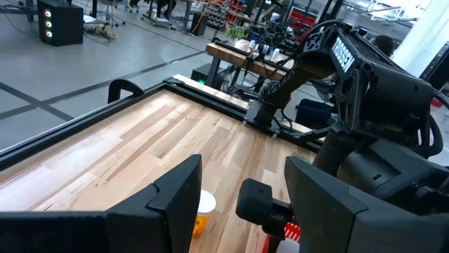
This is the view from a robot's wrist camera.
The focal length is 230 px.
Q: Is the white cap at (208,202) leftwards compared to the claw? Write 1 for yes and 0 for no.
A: 1
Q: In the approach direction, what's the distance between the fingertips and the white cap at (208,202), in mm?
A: 193 millimetres.
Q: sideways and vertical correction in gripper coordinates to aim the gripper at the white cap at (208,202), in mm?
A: 39 millimetres to the left / 171 millimetres down.
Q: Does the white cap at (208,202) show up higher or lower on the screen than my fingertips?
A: Lower.
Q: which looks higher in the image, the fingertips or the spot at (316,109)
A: The spot at (316,109).
